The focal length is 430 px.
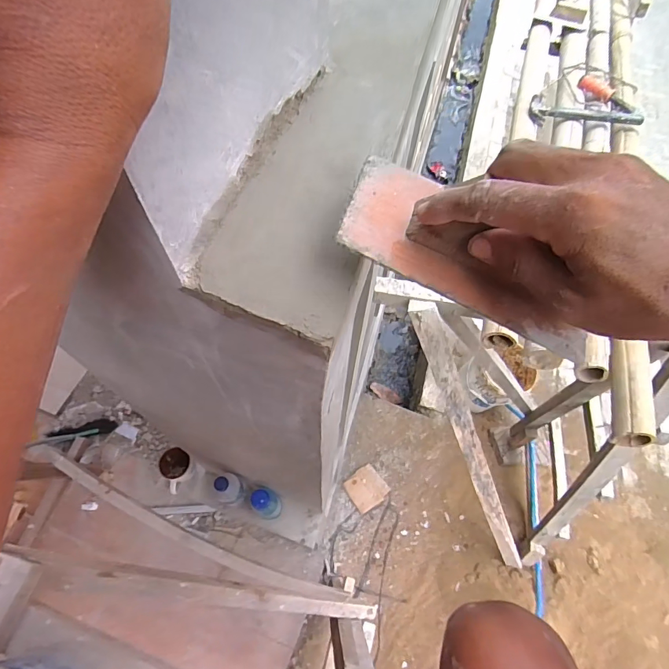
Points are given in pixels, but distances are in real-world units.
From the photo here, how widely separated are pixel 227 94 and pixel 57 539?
195.7cm

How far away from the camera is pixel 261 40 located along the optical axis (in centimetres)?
25.8

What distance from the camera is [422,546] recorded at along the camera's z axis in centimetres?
172.9

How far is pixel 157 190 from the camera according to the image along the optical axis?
210 millimetres

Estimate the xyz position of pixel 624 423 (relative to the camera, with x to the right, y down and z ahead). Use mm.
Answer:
(483, 148, 709)

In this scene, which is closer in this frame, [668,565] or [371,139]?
[371,139]

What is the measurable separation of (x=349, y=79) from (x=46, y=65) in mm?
317

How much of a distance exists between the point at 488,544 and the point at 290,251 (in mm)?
1756

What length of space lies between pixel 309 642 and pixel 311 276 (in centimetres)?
180.2

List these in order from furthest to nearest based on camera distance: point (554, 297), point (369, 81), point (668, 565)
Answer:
point (668, 565) → point (369, 81) → point (554, 297)

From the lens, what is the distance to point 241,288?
10.32 inches

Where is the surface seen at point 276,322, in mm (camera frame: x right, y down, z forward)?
(-35, -7, 255)

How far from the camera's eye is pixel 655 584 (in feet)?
5.504

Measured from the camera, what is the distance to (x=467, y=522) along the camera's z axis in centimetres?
177.1

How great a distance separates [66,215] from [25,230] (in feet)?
0.041

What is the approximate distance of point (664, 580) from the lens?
1713 mm

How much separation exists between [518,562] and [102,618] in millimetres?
1529

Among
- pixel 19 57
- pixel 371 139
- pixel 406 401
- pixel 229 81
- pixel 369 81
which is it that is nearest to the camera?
pixel 19 57

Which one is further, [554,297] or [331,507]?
[331,507]

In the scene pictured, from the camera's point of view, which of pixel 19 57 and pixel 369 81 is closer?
pixel 19 57

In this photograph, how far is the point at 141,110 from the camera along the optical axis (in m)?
0.138

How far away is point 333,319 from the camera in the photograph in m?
0.261

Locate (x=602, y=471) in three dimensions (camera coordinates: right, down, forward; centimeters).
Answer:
(70.5, 36.2, 112.0)
